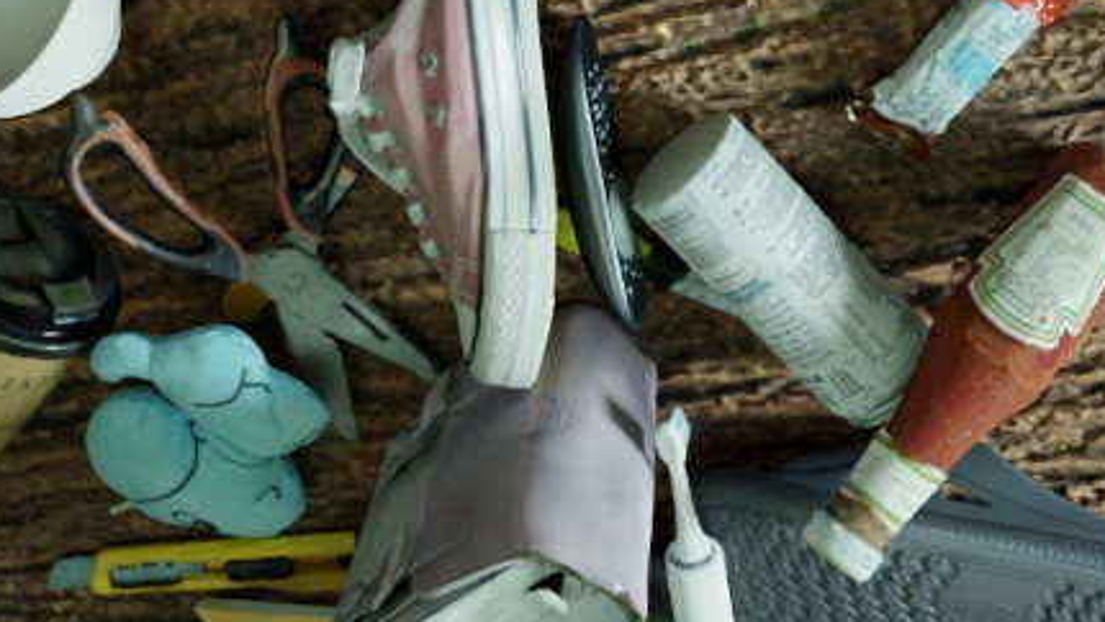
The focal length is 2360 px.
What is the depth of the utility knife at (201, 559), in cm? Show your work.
Edge pixels: (53, 565), (349, 561)
True size across the line of sight ≈ 14.4 cm
Size in the image = √((349 - 53)² + (565 - 561)²) = 296 px
Depth = focal length · true size / size in the image = 2360 · 14.4 / 296 = 114.8 cm
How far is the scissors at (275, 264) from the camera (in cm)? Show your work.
Edge pixels: (280, 20), (419, 379)
True size across the line of sight ≈ 16.7 cm
Size in the image = √((419 - 280)² + (379 - 20)²) = 385 px
Depth = focal length · true size / size in the image = 2360 · 16.7 / 385 = 102.4 cm
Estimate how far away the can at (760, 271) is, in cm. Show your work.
Edge pixels: (657, 153), (895, 410)
True size across the line of sight ≈ 15.1 cm
Size in the image = √((895 - 657)² + (410 - 153)²) = 350 px
Depth = focal length · true size / size in the image = 2360 · 15.1 / 350 = 101.8 cm
